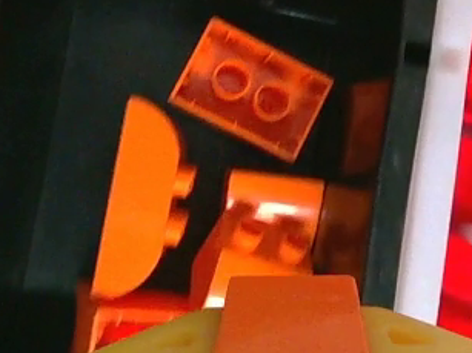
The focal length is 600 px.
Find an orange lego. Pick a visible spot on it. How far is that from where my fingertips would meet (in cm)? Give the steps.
Where the fingertips would meet: at (290, 336), depth: about 9.4 cm
Orange lego: at (240, 85), depth: about 20.9 cm
Forward = object depth - fingertip depth = 20.9 - 9.4 = 11.5 cm
Right of the fingertips: about -1.5 cm
Down from the fingertips: about -4.6 cm
Total distance = sqrt(forward^2 + right^2 + down^2) = sqrt(11.5^2 + (-1.5)^2 + (-4.6)^2) = 12.5 cm
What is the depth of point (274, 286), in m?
0.08
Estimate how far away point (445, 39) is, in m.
0.16
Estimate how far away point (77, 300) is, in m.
0.20
